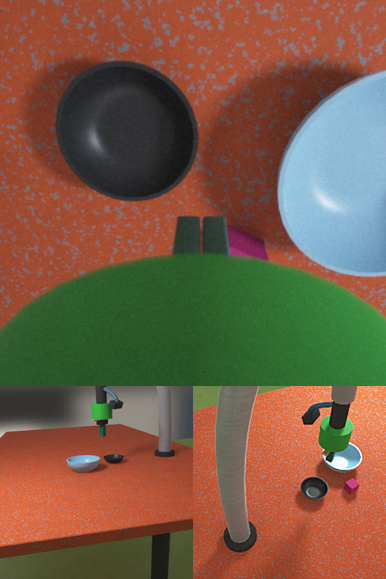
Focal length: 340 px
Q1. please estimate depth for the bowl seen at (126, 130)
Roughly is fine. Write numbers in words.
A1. Twenty-three centimetres

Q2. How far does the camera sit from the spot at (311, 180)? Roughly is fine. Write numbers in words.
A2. Twenty-three centimetres

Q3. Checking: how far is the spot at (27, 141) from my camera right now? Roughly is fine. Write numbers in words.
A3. Twenty-four centimetres

